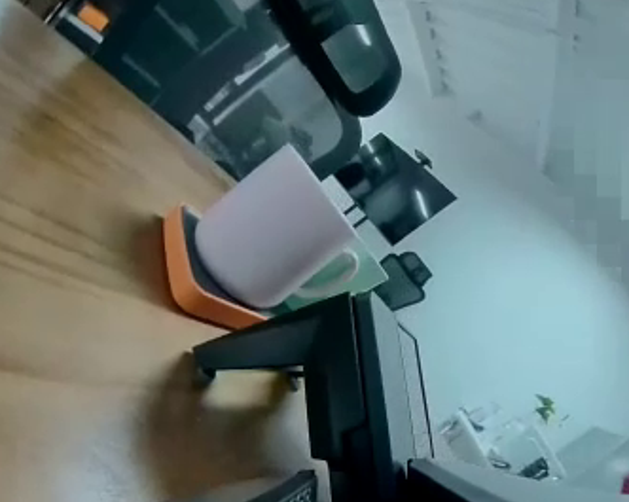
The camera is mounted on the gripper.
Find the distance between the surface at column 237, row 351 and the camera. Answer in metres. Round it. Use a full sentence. The camera is separated from the surface at column 237, row 351 by 0.12m.
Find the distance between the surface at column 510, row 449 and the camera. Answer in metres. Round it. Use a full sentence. The camera is separated from the surface at column 510, row 449 by 0.81m.
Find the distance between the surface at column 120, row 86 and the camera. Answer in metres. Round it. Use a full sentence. The camera is separated from the surface at column 120, row 86 by 0.31m.
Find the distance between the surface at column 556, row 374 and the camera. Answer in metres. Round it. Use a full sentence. The camera is separated from the surface at column 556, row 374 by 1.52m.
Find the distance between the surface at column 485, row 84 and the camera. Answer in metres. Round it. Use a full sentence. The camera is separated from the surface at column 485, row 84 by 2.43m.
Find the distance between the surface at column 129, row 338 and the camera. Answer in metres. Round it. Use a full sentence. The camera is separated from the surface at column 129, row 338 by 0.12m.
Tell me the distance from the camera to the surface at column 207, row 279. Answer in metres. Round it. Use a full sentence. From the viewpoint of this photo, the surface at column 207, row 279 is 0.17m away.
